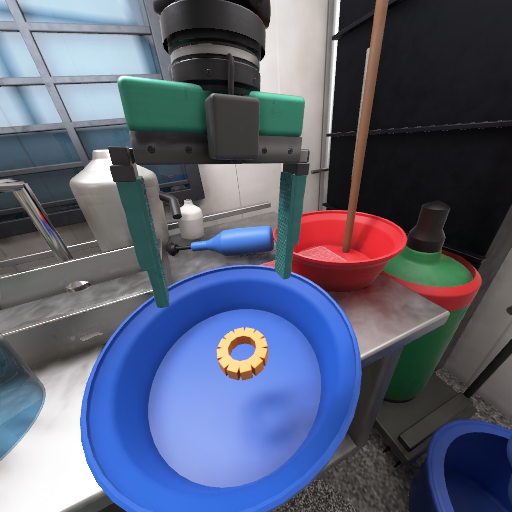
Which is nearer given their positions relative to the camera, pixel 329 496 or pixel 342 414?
pixel 342 414

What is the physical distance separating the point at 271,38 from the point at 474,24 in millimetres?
807

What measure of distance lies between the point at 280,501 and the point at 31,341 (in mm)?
534

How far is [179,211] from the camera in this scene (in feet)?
2.656

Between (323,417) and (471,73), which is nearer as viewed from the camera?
(323,417)

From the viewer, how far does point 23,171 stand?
2.856ft

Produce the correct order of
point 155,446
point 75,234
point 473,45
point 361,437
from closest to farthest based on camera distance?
point 155,446 < point 473,45 < point 361,437 < point 75,234

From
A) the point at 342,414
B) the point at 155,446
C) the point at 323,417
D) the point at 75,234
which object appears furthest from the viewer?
the point at 75,234

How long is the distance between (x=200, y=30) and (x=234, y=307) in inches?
18.96

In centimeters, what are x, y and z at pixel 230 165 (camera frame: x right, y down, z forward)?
(-14.7, -52.2, 121.1)

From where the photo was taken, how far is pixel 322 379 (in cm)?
35.3

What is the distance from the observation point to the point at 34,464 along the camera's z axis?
12.00 inches

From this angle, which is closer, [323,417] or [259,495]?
[259,495]

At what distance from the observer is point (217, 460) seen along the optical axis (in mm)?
284

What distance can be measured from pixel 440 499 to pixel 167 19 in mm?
1046

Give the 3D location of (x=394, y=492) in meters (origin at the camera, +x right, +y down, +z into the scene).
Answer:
(0.538, 0.918, 0.814)

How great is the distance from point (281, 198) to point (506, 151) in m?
0.829

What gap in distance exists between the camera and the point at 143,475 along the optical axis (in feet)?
0.727

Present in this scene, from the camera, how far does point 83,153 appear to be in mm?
916

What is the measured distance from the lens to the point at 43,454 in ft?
1.030

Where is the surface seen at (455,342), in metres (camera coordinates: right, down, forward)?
(0.981, 0.425, 1.032)

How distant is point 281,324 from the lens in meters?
0.473

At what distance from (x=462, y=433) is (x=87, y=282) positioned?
4.244 ft
